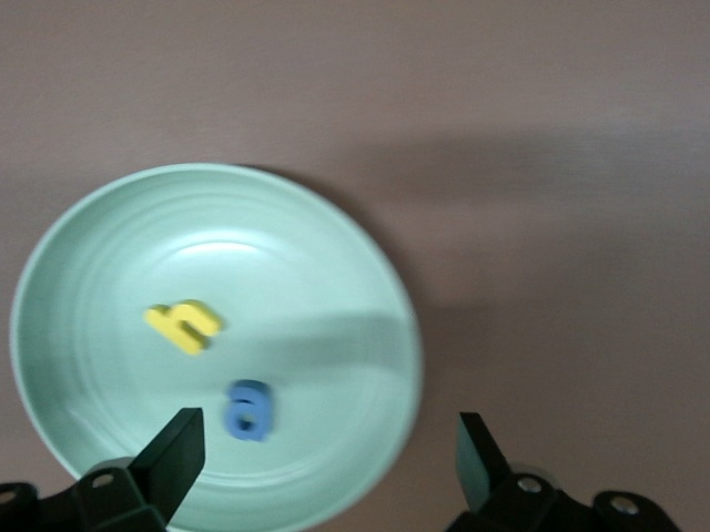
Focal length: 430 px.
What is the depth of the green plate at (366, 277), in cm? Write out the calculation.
Actual size ≈ 19.8 cm
Opposite edges: (11, 348), (419, 348)
Size in pixels = 419 − 11 = 408 px
Distance = focal length × actual size ÷ size in pixels = 430 × 19.8 ÷ 408 = 20.9 cm
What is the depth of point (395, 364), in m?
0.217
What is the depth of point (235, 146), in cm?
21.0
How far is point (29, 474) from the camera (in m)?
0.253
